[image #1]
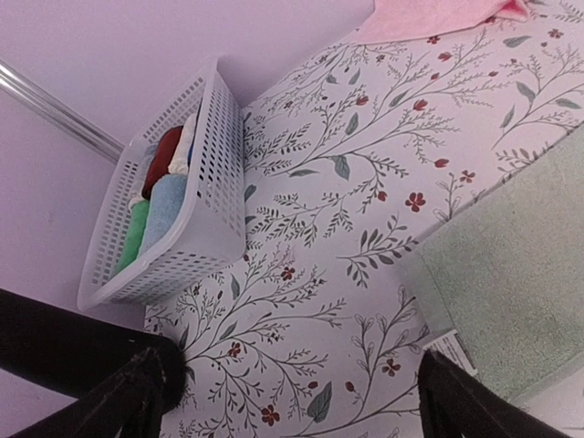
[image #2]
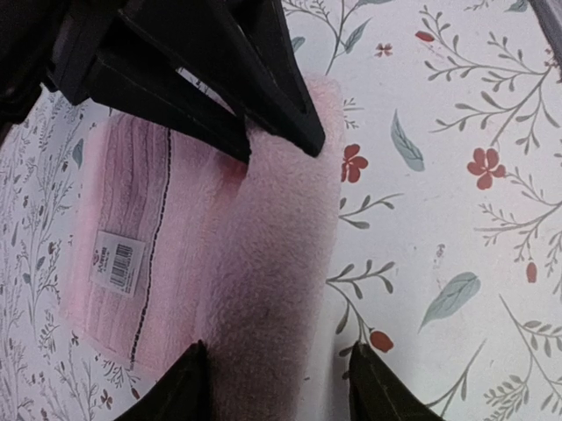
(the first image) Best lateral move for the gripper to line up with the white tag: right.
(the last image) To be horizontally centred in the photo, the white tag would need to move right.
